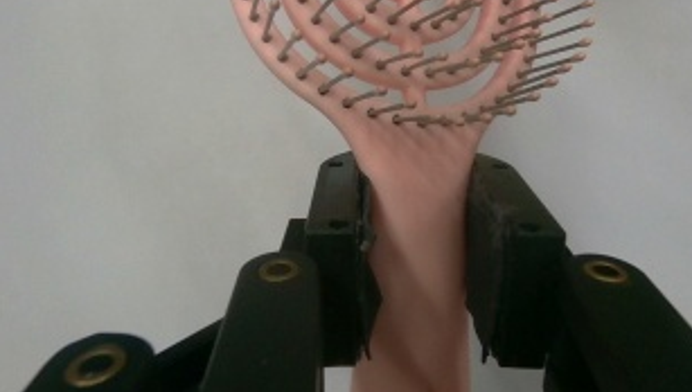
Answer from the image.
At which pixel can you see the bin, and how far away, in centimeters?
No bin in view, so I can't say.
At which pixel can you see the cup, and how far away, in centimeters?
I'd need a view that shows the cup, and this one doesn't.
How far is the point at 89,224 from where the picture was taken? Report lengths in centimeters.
Approximately 19.4 centimetres.
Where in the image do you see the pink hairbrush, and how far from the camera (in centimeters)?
418,226, 8.7 centimetres
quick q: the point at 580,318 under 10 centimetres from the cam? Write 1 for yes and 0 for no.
1
